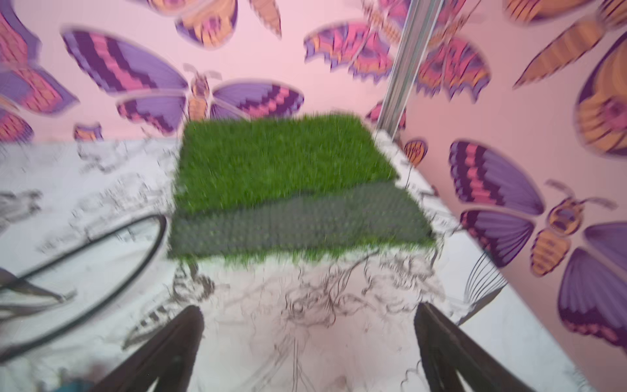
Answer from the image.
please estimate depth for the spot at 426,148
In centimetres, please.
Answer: Approx. 42.5 cm.
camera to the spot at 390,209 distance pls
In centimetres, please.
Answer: Approx. 30.5 cm.
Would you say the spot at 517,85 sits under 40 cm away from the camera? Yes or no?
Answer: Yes.
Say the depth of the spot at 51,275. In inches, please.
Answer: Approx. 8.9 in.
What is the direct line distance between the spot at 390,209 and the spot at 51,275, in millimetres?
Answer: Approx. 391 mm.
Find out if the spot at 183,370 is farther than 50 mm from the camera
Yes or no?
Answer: Yes.
